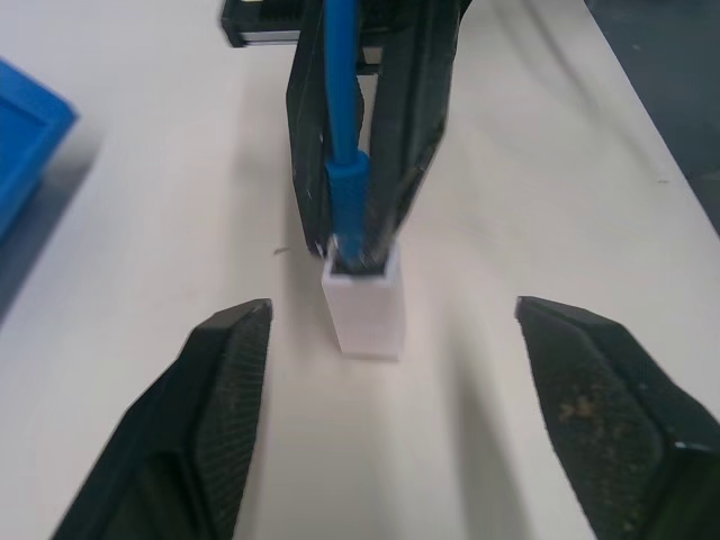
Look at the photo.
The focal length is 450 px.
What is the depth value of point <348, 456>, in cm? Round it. Point <348, 456> sits about 13 cm away.
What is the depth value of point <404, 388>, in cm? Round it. Point <404, 388> sits about 14 cm away.
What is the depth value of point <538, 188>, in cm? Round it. Point <538, 188> sits about 18 cm away.
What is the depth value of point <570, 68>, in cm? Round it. Point <570, 68> sits about 23 cm away.
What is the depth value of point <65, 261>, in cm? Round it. Point <65, 261> sits about 17 cm away.
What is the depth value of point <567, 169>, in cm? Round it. Point <567, 169> sits about 19 cm away.
